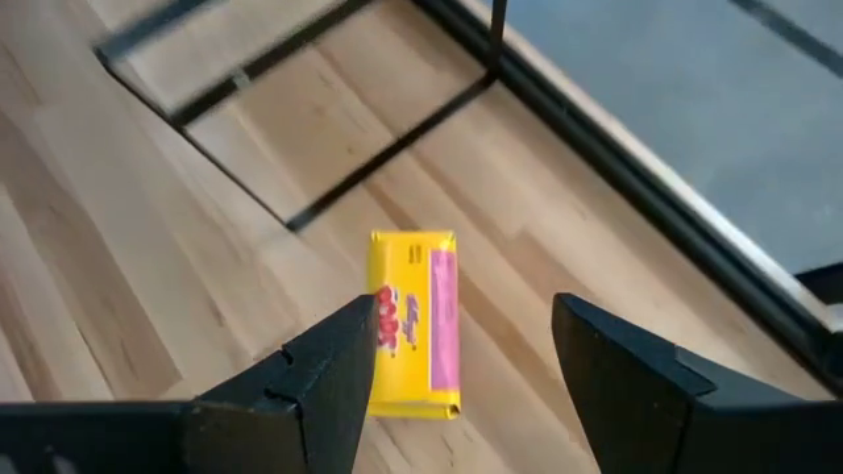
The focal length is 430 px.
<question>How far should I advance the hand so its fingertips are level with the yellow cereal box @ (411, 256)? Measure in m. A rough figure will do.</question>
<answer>0.07</answer>
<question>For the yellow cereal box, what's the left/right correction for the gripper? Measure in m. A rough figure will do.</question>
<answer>left 0.02</answer>
